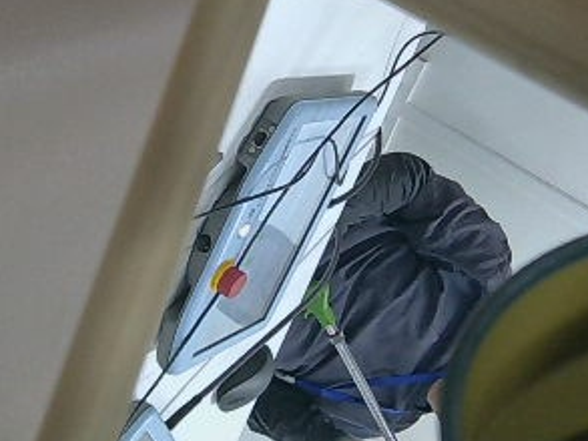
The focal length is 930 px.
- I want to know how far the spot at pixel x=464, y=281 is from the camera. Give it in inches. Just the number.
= 65.1
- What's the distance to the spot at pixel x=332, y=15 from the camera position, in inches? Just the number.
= 32.1
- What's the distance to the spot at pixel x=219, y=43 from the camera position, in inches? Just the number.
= 4.7
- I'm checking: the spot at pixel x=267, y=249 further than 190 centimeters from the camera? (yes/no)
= no
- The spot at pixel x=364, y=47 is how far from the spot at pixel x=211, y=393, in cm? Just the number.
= 49.0
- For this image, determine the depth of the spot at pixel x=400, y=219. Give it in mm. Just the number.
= 1649
